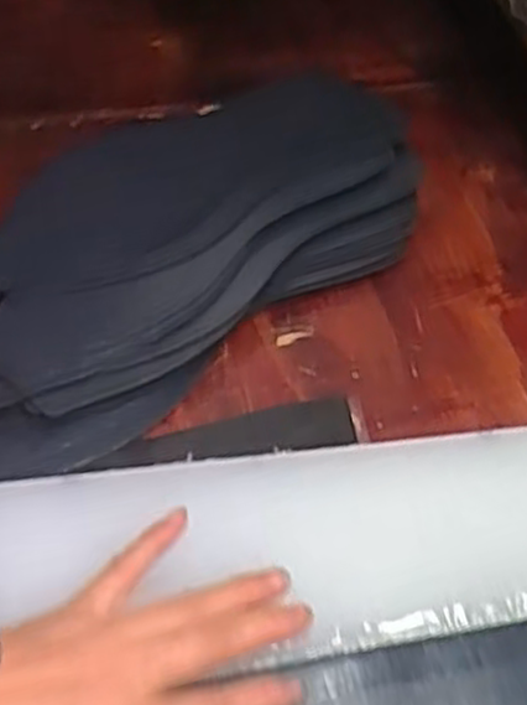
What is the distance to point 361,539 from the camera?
1.476 ft

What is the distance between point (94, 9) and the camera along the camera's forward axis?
77.3 centimetres

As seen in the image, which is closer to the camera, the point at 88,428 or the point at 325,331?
the point at 88,428

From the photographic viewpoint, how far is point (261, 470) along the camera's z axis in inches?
18.63

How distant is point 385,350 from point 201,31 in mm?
369

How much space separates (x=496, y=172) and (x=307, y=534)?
348 mm

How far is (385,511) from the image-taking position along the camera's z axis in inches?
18.15

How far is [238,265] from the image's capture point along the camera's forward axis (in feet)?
1.800

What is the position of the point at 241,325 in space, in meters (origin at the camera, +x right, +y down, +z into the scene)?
(-0.013, -0.017, 0.559)

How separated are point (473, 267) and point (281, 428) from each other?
18.0 cm

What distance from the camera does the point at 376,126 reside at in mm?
646

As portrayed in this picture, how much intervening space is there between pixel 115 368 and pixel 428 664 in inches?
8.62

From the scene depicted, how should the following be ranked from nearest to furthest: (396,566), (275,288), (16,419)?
(396,566) → (16,419) → (275,288)

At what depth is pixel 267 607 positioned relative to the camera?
40.8 centimetres

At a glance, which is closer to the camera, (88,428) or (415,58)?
(88,428)

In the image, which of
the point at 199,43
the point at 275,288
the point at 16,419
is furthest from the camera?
the point at 199,43

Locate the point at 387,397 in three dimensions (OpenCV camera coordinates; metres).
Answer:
(0.074, 0.026, 0.544)

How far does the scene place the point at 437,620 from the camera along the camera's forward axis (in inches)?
16.90

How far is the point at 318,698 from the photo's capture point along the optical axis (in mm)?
404

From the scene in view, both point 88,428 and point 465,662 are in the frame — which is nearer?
point 465,662

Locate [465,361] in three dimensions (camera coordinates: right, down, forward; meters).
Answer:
(0.126, 0.005, 0.564)

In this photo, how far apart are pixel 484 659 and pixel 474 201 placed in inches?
13.30

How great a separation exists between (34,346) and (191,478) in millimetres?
116
